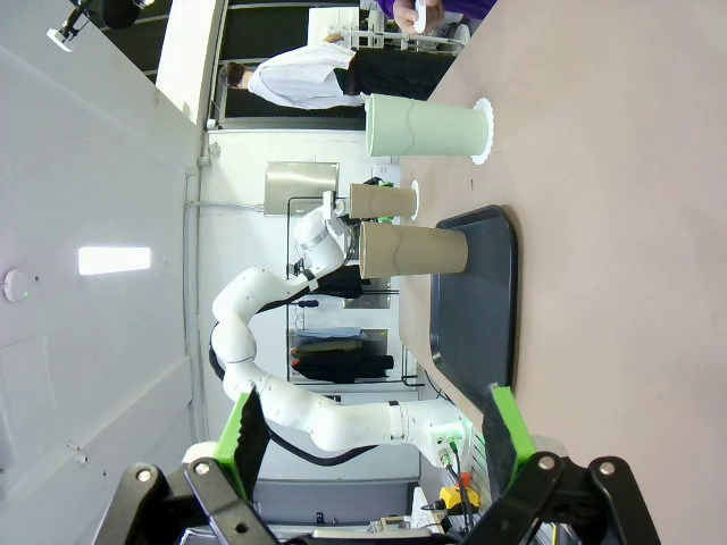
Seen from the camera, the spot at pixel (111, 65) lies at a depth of 204cm.
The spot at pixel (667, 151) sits 21cm from the camera.
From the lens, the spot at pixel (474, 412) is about 55cm away.
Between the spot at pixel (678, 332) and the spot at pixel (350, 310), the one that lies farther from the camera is the spot at pixel (350, 310).
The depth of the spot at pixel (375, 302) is 431cm.
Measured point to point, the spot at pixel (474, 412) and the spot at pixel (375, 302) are 376cm apart.
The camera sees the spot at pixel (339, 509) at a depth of 454cm.
